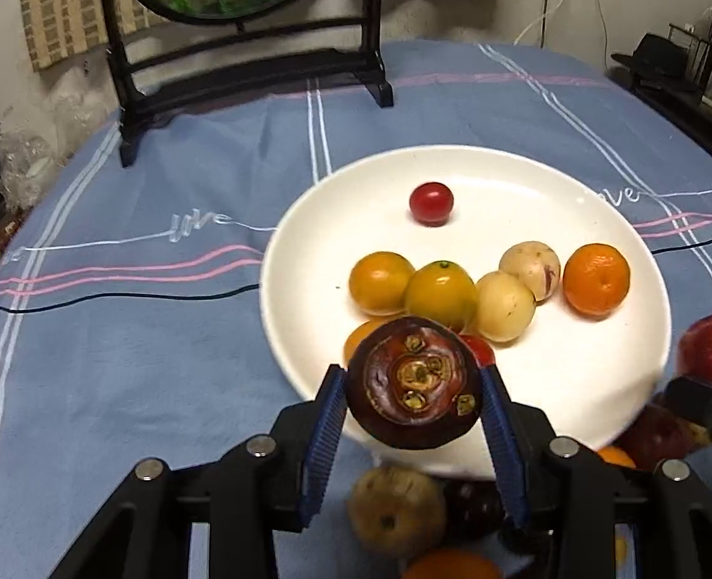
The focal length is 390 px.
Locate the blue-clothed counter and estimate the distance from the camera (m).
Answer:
(116, 354), 0.227 m

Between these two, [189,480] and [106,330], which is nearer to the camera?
[189,480]

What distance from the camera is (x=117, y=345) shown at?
231mm

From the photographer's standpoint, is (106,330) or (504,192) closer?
(106,330)

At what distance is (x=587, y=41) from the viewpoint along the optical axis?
964 millimetres

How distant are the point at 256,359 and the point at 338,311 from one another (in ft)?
0.19

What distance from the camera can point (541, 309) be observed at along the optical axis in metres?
0.23

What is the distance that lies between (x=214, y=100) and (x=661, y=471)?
0.60 meters

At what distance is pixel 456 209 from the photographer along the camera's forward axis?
0.29 m

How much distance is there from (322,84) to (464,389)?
521 mm

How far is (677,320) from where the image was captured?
20.9 centimetres

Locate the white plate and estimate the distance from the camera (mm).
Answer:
(626,233), 228 mm

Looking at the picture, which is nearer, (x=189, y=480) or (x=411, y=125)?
(x=189, y=480)

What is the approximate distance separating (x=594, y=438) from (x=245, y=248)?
0.812 feet

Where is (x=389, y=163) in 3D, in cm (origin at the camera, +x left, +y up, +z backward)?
(-2.5, 10.0, -29.5)

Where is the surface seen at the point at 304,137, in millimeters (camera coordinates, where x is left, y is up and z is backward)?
(59, 163, -395)

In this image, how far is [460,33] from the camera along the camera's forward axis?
968 mm

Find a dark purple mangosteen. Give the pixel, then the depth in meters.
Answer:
(414, 382), 0.106 meters

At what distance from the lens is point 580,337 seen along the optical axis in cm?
20.9

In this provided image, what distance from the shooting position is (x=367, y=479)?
0.15m
